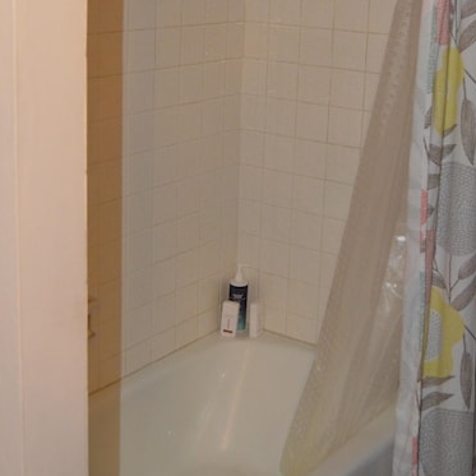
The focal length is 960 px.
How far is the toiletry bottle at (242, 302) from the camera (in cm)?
307.0
